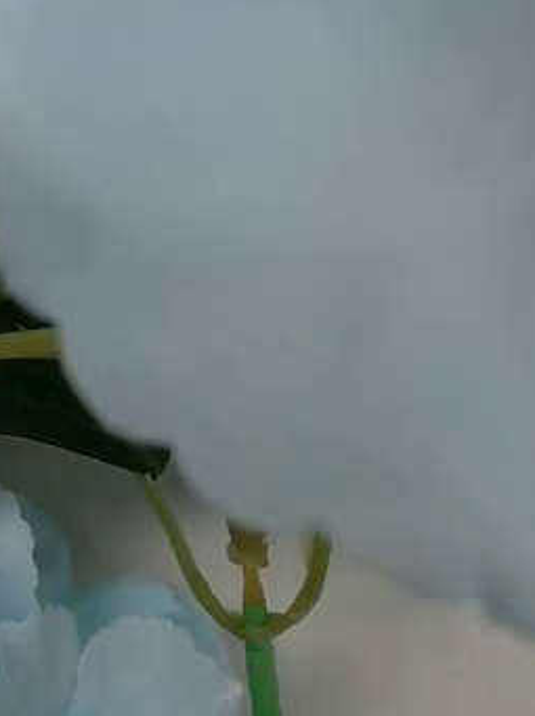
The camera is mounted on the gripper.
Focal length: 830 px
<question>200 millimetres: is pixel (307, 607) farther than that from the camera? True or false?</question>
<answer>false</answer>
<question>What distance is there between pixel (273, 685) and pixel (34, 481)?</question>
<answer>60 millimetres</answer>
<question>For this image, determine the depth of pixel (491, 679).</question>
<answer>156 millimetres</answer>
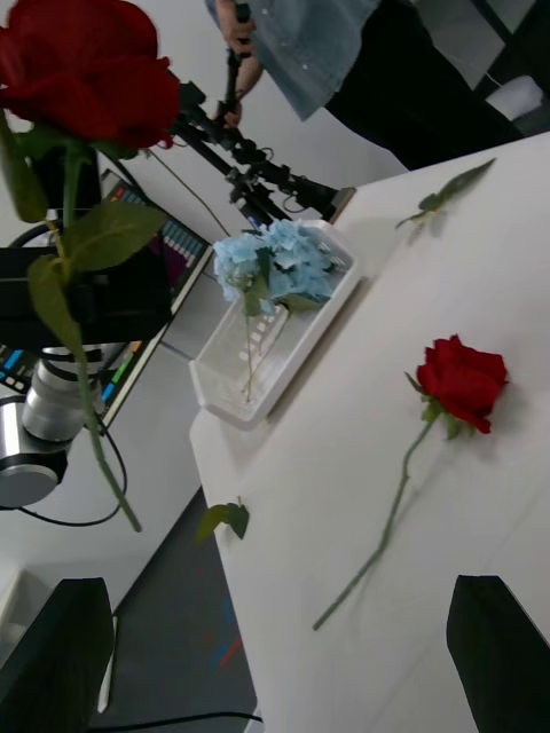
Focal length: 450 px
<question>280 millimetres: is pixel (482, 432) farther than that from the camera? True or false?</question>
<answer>true</answer>
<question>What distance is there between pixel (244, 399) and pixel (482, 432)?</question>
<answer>563 millimetres</answer>
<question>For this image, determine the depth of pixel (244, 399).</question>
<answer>895 millimetres</answer>
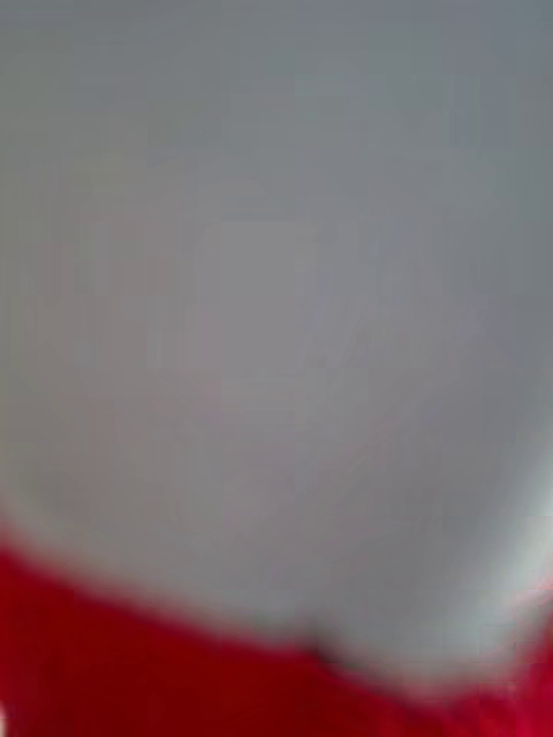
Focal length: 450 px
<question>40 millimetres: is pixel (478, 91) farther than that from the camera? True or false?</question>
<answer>true</answer>
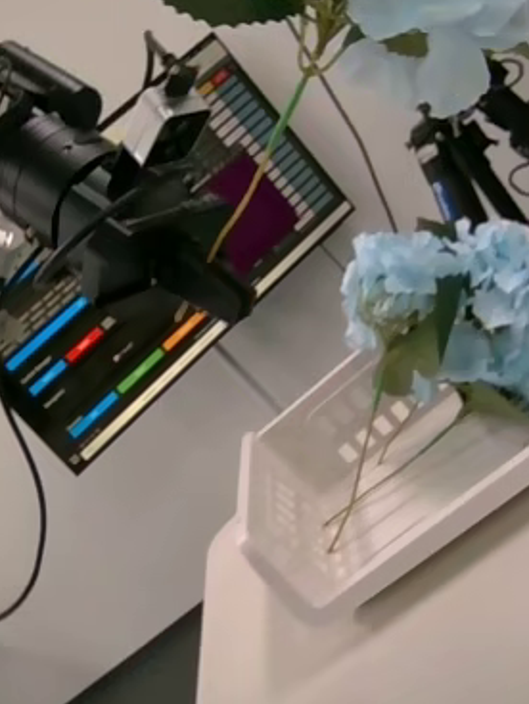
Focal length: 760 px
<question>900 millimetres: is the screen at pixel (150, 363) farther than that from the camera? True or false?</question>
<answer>true</answer>
